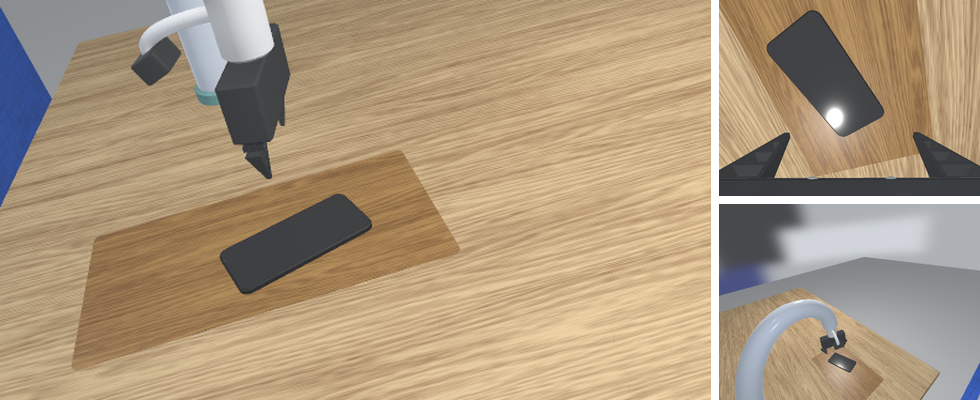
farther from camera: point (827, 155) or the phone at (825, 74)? point (827, 155)
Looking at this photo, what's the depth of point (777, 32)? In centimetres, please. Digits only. 19.1
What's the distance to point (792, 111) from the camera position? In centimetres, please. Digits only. 23.6
